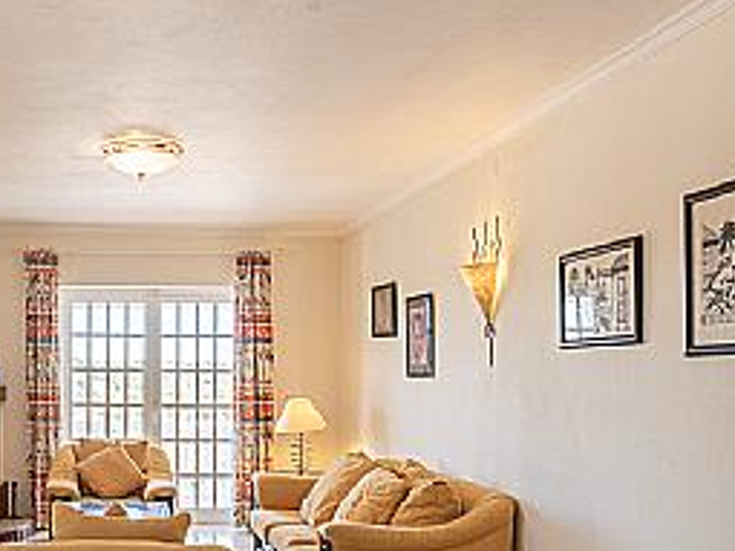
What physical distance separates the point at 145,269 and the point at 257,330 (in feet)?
3.70

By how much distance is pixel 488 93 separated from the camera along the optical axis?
5.62m

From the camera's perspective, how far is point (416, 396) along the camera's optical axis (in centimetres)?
821

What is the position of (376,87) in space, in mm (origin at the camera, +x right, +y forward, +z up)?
(15, 5397, 829)

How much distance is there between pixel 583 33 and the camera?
469 centimetres

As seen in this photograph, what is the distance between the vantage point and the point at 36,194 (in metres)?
8.15

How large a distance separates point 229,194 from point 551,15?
13.8ft

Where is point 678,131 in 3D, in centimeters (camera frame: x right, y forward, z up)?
(109, 459, 51)

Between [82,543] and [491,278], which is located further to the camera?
[491,278]

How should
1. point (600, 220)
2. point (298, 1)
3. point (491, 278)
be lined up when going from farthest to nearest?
1. point (491, 278)
2. point (600, 220)
3. point (298, 1)

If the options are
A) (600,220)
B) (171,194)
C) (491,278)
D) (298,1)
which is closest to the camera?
(298,1)

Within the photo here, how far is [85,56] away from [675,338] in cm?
249

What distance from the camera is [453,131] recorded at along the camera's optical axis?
641 cm

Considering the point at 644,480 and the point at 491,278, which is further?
the point at 491,278

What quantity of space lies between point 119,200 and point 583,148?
4.05 metres

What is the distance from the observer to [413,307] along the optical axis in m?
8.21

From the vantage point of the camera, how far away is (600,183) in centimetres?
525

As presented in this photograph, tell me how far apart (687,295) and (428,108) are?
1874 millimetres

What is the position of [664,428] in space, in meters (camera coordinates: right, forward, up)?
(1.06, 4.54, -0.57)

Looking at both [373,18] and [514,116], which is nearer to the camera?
[373,18]

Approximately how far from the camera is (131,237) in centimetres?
1011

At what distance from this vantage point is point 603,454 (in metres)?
5.08

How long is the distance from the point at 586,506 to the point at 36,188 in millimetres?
4454
